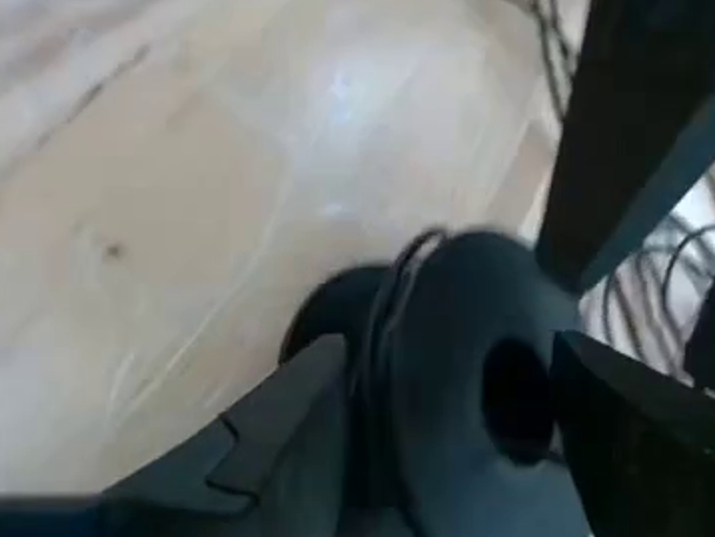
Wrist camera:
Are my fingertips within 3 centimetres of the black round spool? Answer yes or no.
Answer: Yes
